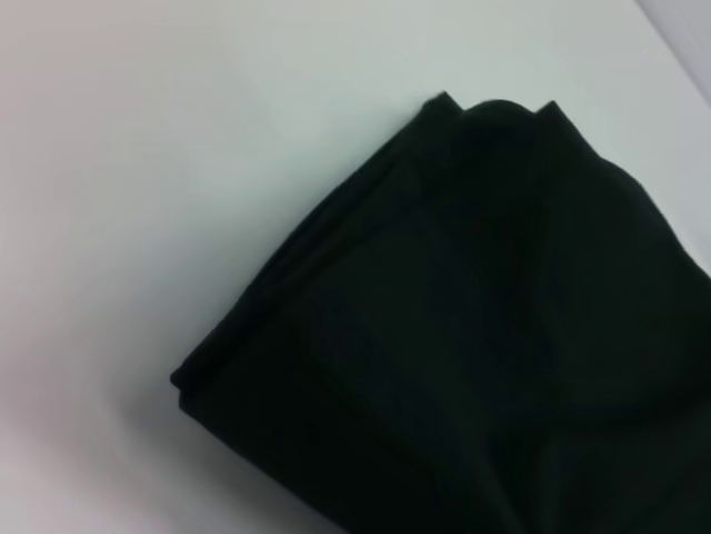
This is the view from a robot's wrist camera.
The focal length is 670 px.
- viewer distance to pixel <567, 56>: 20.3 inches
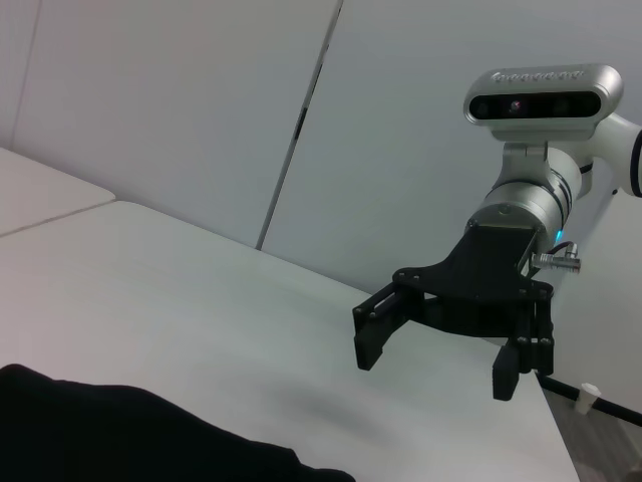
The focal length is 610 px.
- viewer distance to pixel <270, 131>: 32.0 inches
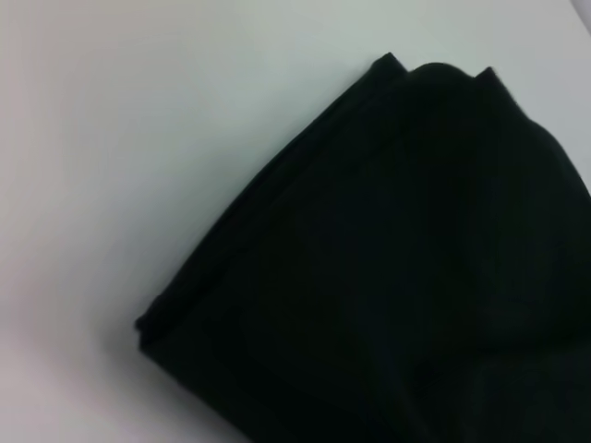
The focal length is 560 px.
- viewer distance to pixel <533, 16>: 22.0 inches
